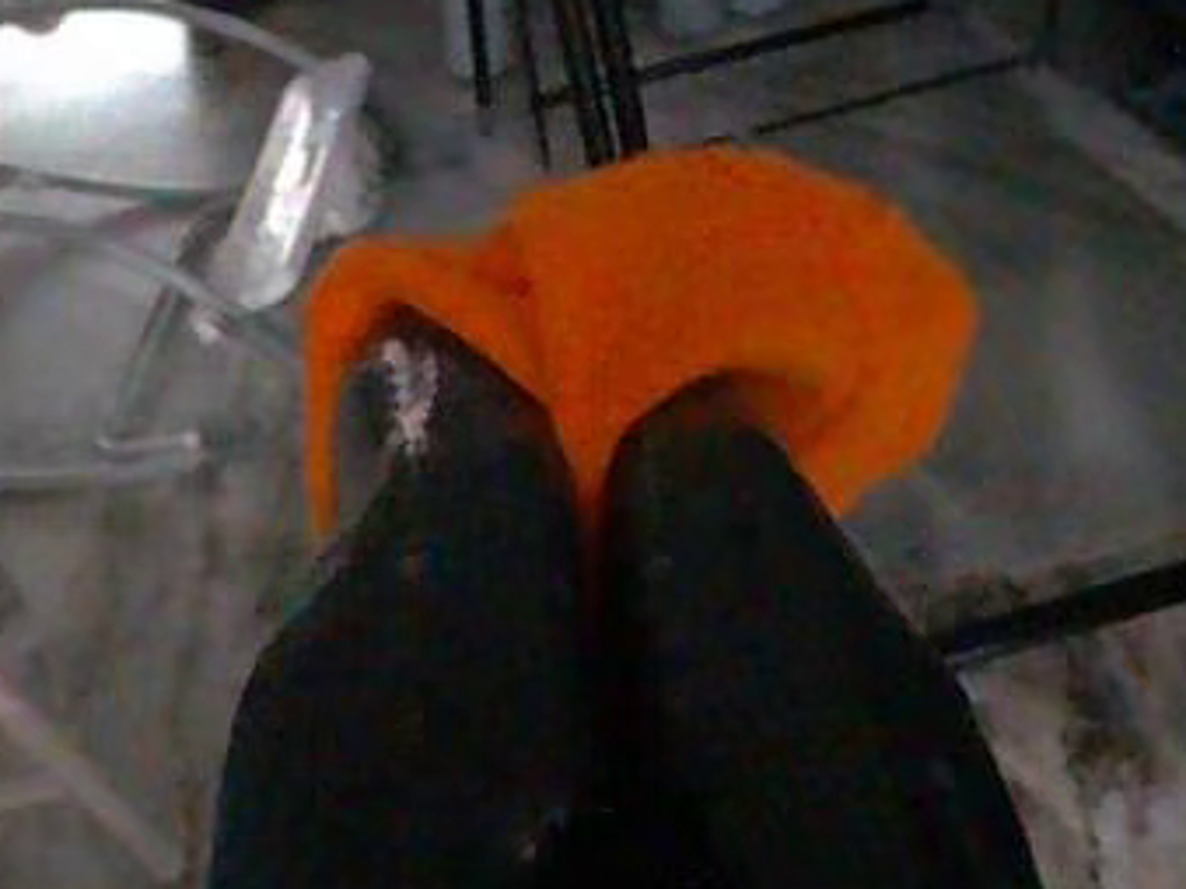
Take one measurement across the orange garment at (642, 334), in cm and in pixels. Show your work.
Actual size ≈ 4.6 cm
Edges: (304, 351), (978, 319)
Size in the image = sqrt((978 - 304)^2 + (351 - 319)^2) = 675 px
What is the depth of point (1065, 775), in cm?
85.5
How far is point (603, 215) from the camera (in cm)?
9.2
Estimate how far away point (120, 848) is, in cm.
90.9
